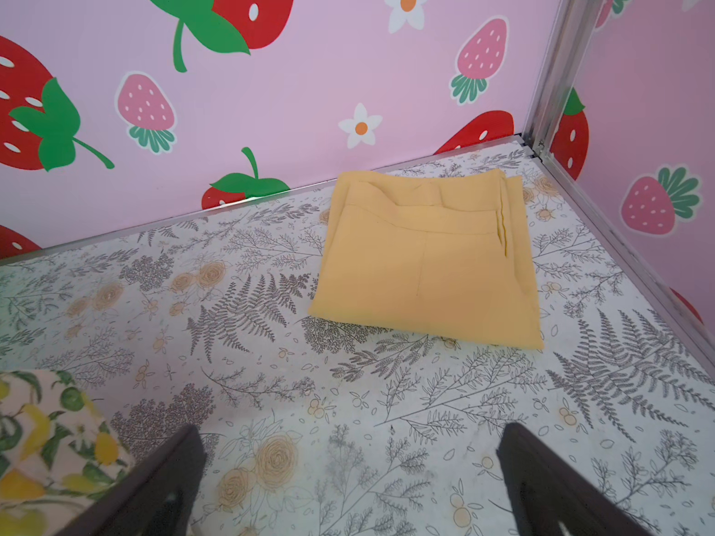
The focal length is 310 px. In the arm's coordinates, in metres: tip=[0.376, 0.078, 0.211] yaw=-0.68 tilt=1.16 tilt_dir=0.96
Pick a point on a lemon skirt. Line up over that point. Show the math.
Lemon skirt: at (2, 452)
Going straight down, the gripper lands at: (392, 506)
Error right in the image ~ -0.170 m
Error up in the image ~ 0.008 m
Image right, in the arm's axes = (cos(yaw), sin(yaw)) = (cos(-0.68), sin(-0.68)) = (0.778, -0.629)
Image up, in the arm's axes = (-sin(yaw), cos(yaw)) = (0.629, 0.778)
Move = error right * image right + error up * image up = -0.170 * (0.778, -0.629) + 0.008 * (0.629, 0.778) = (-0.127, 0.113) m
Goal = tip + move = (0.376, 0.078) + (-0.127, 0.113) = (0.249, 0.191) m
Distance to move = sqrt((-0.127)**2 + 0.113**2) = 0.170 m
Lined up before the move (within 0.02 m)? 0.170 >= 0.02, so no
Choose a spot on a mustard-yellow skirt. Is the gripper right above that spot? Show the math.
Mustard-yellow skirt: at (426, 256)
Going straight down, the gripper lands at: (392, 506)
Error right in the image ~ 0.057 m
Error up in the image ~ 0.216 m
Image right, in the arm's axes = (cos(yaw), sin(yaw)) = (cos(-0.68), sin(-0.68)) = (0.778, -0.629)
Image up, in the arm's axes = (-sin(yaw), cos(yaw)) = (0.629, 0.778)
Move = error right * image right + error up * image up = 0.057 * (0.778, -0.629) + 0.216 * (0.629, 0.778) = (0.180, 0.132) m
Goal = tip + move = (0.376, 0.078) + (0.180, 0.132) = (0.556, 0.210) m
Distance to move = sqrt(0.180**2 + 0.132**2) = 0.223 m
Lined up (within 0.02 m)? 0.223 >= 0.02, so no
